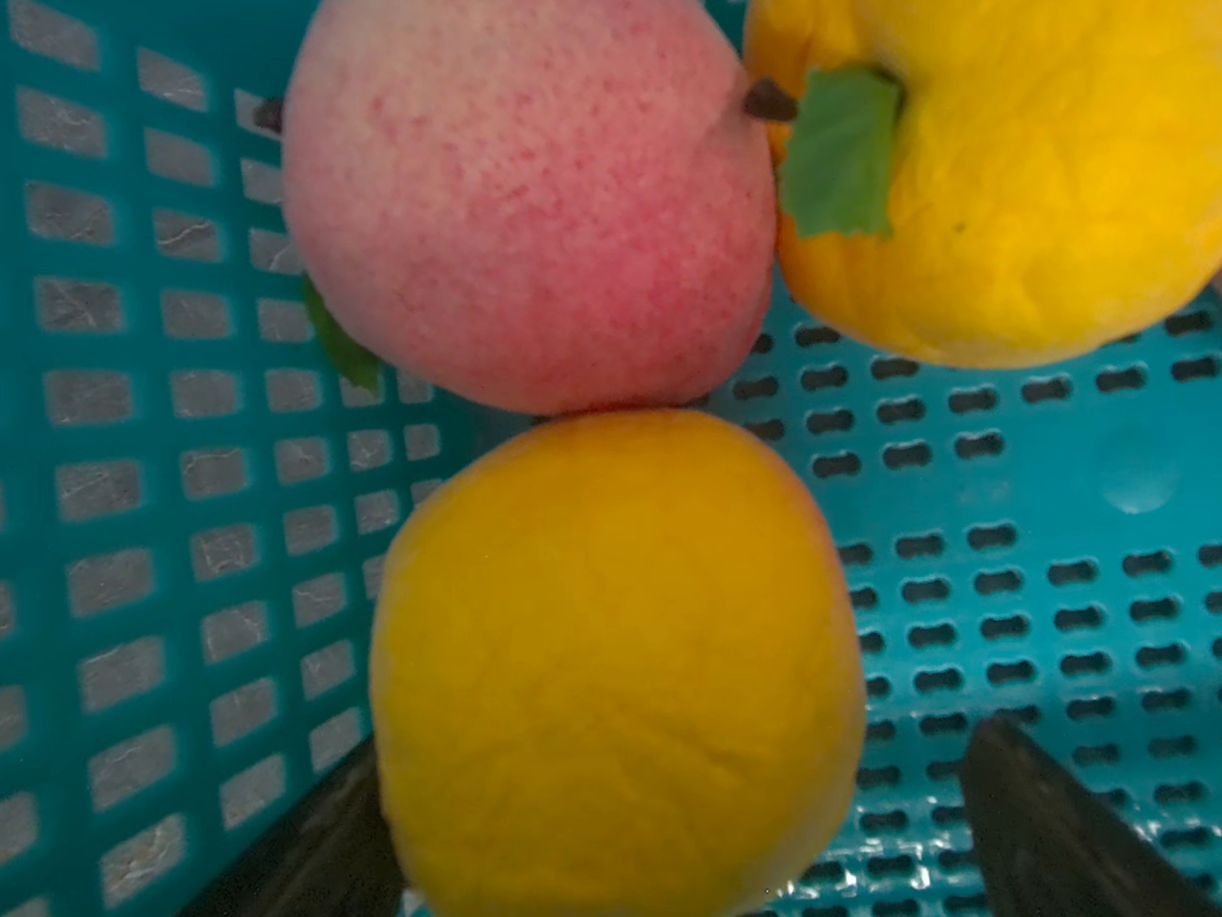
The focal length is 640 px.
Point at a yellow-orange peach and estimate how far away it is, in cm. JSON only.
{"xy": [612, 678], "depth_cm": 7.1}
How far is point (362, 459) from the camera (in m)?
0.12
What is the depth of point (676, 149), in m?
0.08
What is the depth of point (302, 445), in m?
0.10
